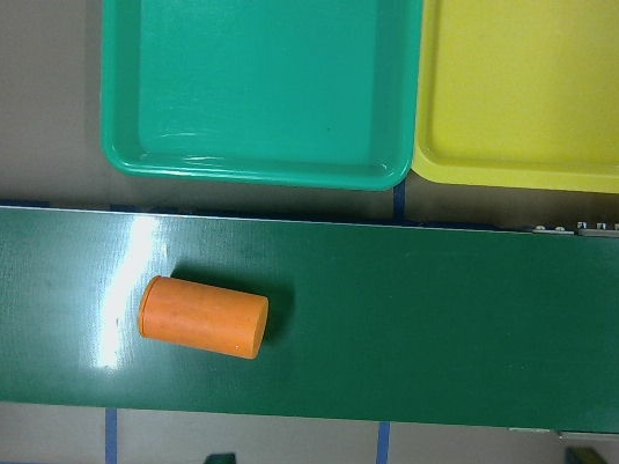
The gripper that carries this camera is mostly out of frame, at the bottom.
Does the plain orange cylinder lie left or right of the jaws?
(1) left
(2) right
1

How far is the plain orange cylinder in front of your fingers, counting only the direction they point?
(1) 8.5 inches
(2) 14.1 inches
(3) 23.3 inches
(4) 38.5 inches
1

